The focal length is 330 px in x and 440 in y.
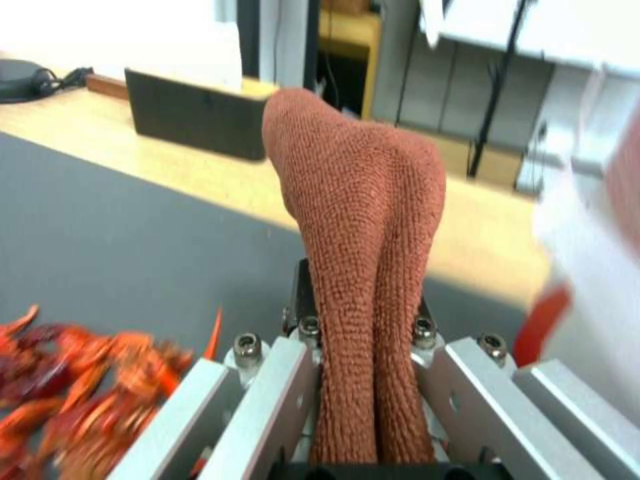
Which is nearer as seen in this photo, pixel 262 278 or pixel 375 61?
pixel 262 278

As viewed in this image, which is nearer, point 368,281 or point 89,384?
point 368,281

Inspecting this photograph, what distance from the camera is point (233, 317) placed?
291mm

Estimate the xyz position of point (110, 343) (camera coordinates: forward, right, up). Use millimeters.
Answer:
(234, -153, -55)

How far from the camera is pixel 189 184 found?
0.449 metres

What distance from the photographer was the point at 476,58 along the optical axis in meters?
2.140

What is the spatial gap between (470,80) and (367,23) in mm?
815

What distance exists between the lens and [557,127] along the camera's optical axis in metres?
2.279

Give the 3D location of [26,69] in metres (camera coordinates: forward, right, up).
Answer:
(0.603, -0.549, 0.239)

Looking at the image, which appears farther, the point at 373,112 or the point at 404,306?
the point at 373,112

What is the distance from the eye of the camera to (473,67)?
216.6 cm

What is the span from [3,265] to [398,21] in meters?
2.349

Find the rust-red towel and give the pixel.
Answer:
[360,199]

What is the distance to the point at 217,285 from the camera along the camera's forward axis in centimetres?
31.8

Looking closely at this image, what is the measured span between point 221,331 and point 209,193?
0.668 feet

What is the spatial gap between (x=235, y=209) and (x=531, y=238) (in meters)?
0.408

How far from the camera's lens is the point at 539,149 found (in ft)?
7.760

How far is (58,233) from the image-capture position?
0.339m
